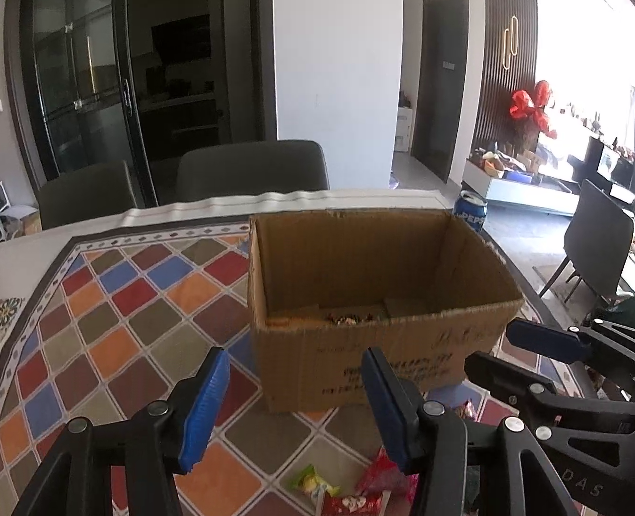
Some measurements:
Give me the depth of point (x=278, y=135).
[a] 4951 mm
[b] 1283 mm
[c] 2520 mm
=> [b]
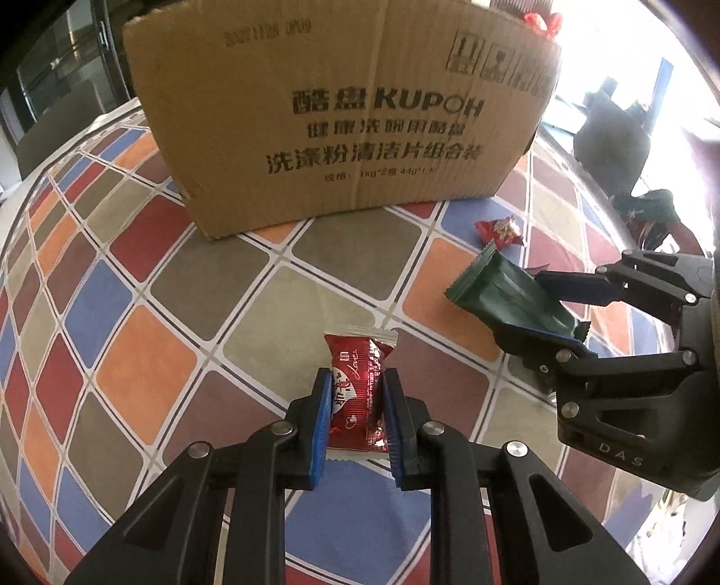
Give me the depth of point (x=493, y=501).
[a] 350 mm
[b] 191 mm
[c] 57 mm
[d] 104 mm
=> [c]
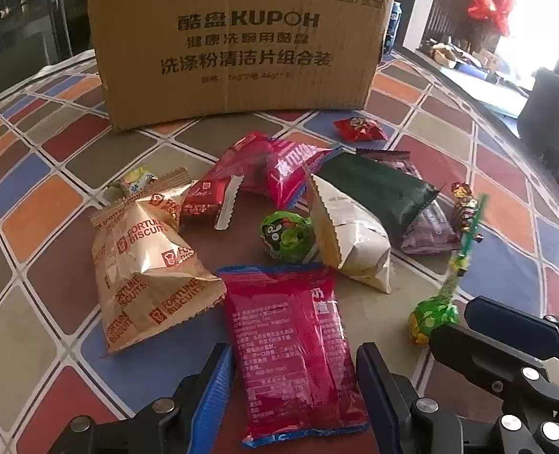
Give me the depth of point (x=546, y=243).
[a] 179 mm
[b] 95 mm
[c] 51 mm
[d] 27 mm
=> [a]
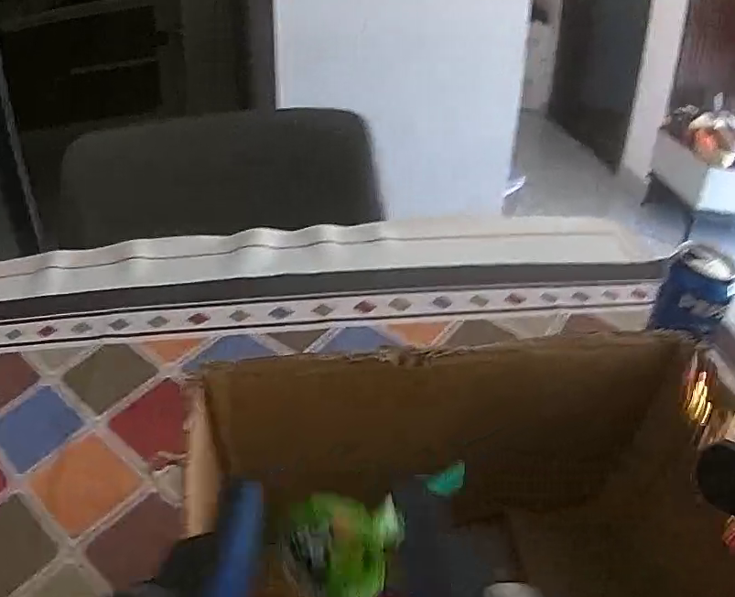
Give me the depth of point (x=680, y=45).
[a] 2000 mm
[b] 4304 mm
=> [a]
